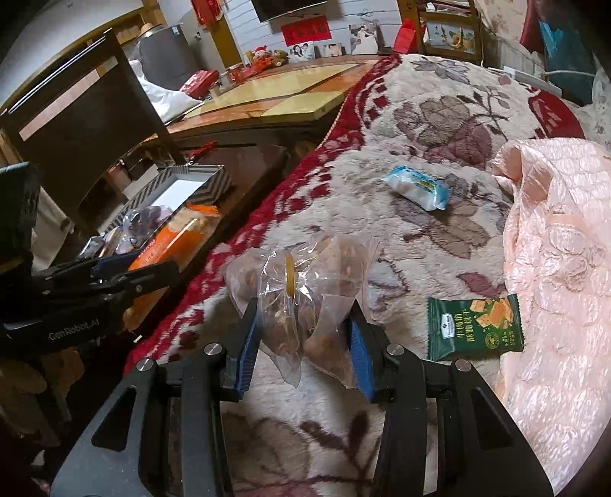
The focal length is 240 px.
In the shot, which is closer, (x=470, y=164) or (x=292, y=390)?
(x=292, y=390)

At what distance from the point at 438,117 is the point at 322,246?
1.111 feet

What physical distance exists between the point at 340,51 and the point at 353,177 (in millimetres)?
1873

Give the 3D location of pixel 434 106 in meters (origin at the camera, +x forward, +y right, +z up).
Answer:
(0.286, 0.215, 0.234)

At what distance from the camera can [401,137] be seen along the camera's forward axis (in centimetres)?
33.8

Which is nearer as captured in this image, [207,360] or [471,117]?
[207,360]

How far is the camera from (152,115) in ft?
1.449

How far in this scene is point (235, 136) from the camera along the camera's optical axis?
67.5 centimetres

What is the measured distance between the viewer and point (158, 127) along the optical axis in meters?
0.468

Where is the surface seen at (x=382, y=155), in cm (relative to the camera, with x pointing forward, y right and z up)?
(31.4, 11.8, 14.1)

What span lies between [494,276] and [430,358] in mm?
111

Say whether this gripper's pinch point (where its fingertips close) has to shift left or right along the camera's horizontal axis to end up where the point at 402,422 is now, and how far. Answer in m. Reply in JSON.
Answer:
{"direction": "right", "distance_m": 0.024}

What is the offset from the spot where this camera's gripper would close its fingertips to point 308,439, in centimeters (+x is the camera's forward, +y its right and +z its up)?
(0.2, 0.3, -10.1)

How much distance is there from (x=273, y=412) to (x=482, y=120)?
0.450m

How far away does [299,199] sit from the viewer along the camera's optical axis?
29.2cm

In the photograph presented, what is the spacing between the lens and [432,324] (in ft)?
0.523

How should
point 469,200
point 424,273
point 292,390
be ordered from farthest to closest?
1. point 469,200
2. point 424,273
3. point 292,390

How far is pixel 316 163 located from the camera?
354 millimetres

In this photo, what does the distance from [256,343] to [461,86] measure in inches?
18.75

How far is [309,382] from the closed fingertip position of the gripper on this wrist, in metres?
0.070

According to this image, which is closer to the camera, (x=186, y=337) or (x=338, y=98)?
(x=186, y=337)

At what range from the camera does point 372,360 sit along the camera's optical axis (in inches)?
2.83

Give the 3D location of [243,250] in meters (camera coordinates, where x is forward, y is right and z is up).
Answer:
(0.270, -0.069, 0.000)

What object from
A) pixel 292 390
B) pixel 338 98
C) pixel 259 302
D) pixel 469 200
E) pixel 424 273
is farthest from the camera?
pixel 338 98

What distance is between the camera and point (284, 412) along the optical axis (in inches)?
5.79

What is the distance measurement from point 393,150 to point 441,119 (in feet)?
0.330

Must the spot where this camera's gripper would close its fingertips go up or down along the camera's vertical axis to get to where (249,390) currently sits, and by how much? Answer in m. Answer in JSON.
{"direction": "down", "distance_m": 0.077}
